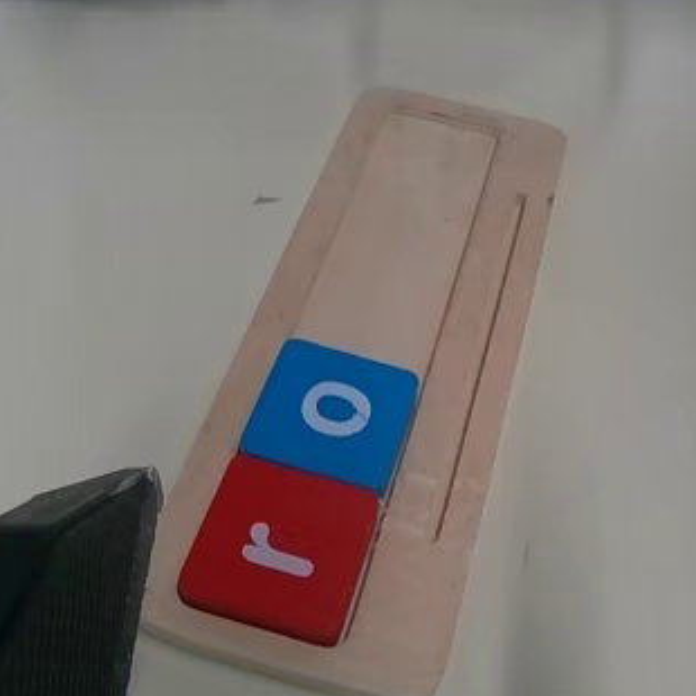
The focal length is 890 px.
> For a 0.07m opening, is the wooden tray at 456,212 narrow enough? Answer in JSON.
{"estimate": true}
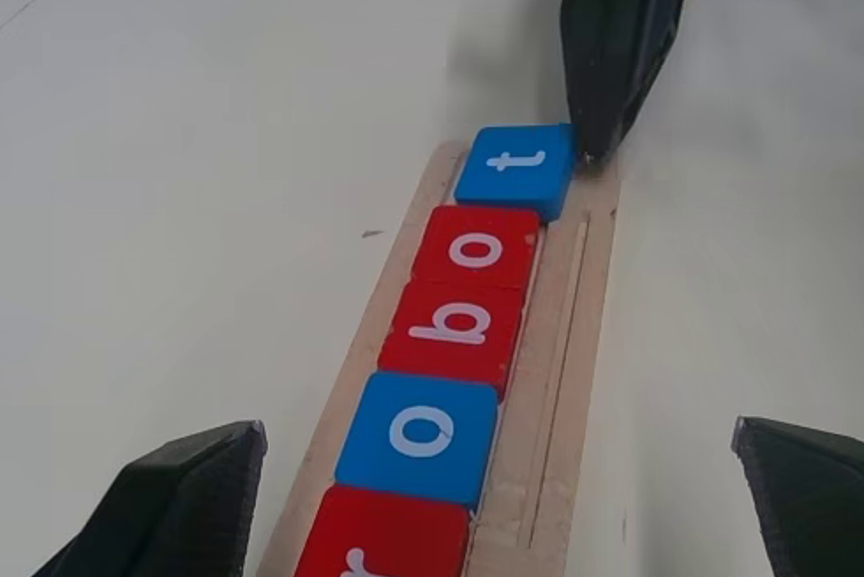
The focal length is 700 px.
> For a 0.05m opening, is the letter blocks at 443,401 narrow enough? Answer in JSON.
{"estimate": true}
